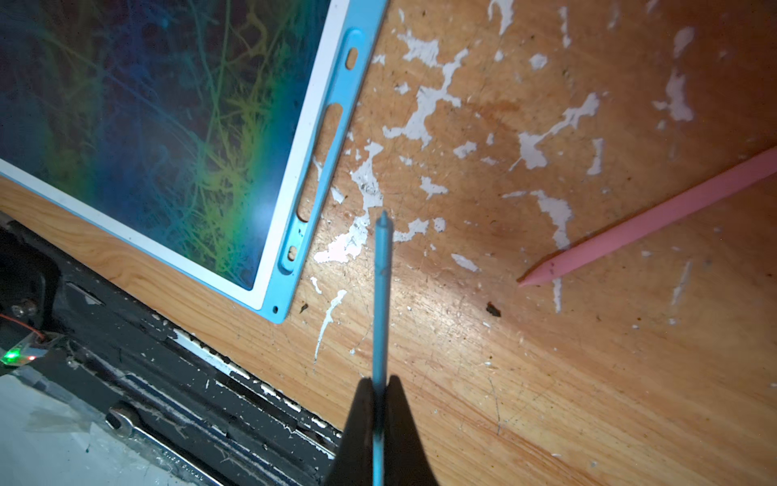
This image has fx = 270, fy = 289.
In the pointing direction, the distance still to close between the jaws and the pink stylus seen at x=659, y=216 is 1.8 inches.
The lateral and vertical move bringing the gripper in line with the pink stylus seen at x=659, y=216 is 4.7 inches right and 1.7 inches up.
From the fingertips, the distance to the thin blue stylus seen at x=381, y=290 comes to 1.6 inches.
